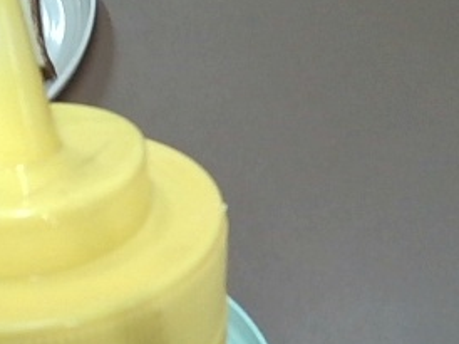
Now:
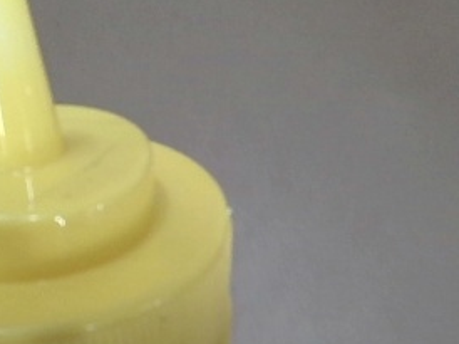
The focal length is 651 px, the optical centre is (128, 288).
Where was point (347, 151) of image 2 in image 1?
[435, 134]
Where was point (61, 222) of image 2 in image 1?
moved
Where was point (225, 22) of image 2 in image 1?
[305, 25]
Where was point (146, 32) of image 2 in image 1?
[229, 38]
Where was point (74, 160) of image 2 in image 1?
moved
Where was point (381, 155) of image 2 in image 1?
out of view
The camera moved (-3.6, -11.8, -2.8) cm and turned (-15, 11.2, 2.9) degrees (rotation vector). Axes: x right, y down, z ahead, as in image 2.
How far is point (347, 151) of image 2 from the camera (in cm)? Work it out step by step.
Match in image 1: (435, 134)
Lens distortion: small
Corrected for the turn = (435, 134) rotated by (15, -11.2, -2.9) degrees = (301, -57)
Disparity in y = -57 - 151 = -208 px
Pixels from centre = -57 - 288 = -345 px
Depth = (focal length * move down - pixels from centre * move ahead) / disparity = (651 * (-11.8) - (-345) * (-2.8)) / (-208) = (-7681.8 - 966) / (-208) = -8647.8 / (-208) = 41.6 cm
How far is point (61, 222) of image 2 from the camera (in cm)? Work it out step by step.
Match in image 1: it moved, so can't triangulate
Estimated depth: about 8.1 cm
